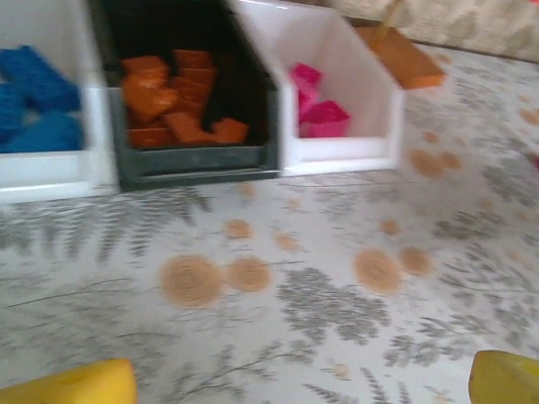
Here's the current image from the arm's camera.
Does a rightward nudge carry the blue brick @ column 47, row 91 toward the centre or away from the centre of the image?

toward the centre

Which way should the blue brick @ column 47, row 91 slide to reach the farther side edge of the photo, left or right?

right

